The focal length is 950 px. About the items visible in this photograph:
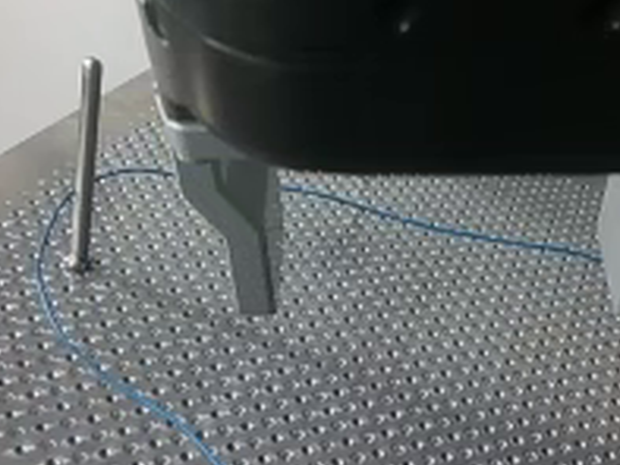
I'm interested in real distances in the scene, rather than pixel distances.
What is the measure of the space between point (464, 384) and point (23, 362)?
11.35 inches

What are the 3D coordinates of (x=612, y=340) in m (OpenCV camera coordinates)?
(0.237, 0.085, 0.735)

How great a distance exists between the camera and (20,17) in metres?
1.758

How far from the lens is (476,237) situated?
2.694 ft

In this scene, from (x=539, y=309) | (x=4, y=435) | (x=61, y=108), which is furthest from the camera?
(x=61, y=108)

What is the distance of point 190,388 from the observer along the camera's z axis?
23.85 inches

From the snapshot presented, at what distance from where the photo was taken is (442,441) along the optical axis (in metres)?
0.605

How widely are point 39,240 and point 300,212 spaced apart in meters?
0.216

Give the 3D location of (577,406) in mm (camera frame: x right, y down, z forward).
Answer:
(187, 123, 658)

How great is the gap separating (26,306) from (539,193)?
51.2 centimetres

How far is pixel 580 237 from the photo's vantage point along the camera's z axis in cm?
87.0

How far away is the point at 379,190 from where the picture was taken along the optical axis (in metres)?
0.875

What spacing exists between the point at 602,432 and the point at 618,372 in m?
0.075

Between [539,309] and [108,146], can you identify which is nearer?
[539,309]

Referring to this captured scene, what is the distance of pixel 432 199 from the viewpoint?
34.63 inches

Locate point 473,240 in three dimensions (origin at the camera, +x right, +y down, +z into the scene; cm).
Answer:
(14.3, 0.7, 82.8)

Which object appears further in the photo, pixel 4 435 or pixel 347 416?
pixel 347 416

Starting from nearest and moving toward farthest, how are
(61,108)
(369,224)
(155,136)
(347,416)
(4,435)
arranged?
(4,435)
(347,416)
(369,224)
(155,136)
(61,108)

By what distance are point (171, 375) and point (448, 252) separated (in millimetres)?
290

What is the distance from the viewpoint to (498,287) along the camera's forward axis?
2.536ft

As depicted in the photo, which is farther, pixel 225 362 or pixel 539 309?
pixel 539 309

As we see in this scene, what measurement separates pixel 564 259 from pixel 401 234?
0.149 meters

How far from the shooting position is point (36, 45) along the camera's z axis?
177.3cm
